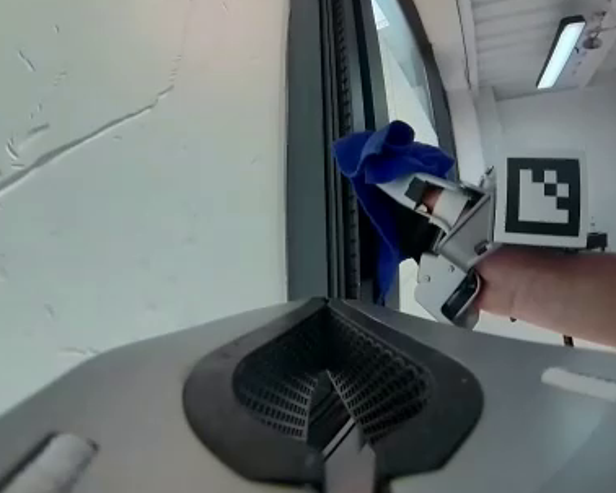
For this image, determine the depth of the spot at pixel <119, 75>. Answer in m. Return JSON.
Answer: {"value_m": 0.124}
farther from camera: the spot at pixel <299, 130> or the spot at pixel <162, 8>? Return JSON.
Answer: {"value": "spot at pixel <299, 130>"}
Q: distance between the spot at pixel <162, 8> and the spot at pixel <119, 75> in m? Return JSON.
Answer: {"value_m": 0.080}
Depth check: is the spot at pixel <437, 31> in front of the spot at pixel <483, 277> from the camera's point of view? Return JSON.
Answer: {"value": false}
